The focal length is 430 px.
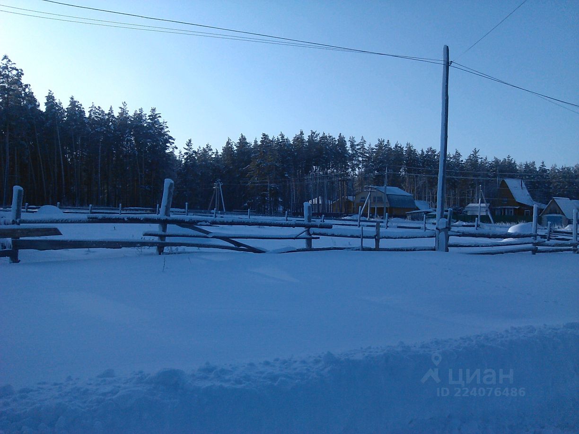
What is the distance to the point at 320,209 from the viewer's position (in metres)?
78.8

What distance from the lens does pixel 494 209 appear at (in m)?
76.3

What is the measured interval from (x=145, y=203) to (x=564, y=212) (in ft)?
193

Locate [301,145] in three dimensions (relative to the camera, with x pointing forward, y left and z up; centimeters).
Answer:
(7850, -220, 1297)

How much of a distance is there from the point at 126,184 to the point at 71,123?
11.0 meters

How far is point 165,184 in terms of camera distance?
863cm

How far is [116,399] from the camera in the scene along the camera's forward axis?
3.07 meters

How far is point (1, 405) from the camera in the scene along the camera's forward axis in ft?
9.68

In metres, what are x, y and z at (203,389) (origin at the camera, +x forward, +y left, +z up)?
(3.26, 0.65, -1.31)

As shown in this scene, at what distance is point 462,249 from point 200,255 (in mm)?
11068

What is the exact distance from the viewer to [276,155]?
7025cm

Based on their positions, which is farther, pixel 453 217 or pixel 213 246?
pixel 453 217

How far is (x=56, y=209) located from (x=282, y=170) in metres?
52.2

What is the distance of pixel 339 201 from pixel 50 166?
46.4m

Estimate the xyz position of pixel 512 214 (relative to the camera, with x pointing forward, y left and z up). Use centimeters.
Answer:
(7319, -3780, 44)

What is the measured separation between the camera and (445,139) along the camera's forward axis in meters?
12.5

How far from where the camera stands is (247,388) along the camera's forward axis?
336 centimetres

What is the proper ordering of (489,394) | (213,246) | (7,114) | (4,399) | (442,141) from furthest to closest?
(7,114)
(442,141)
(213,246)
(489,394)
(4,399)

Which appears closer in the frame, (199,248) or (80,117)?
(199,248)

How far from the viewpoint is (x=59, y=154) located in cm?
5850

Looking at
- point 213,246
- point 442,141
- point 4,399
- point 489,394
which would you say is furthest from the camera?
point 442,141

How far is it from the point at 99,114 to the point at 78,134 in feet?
14.5

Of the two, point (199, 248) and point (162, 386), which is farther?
point (199, 248)
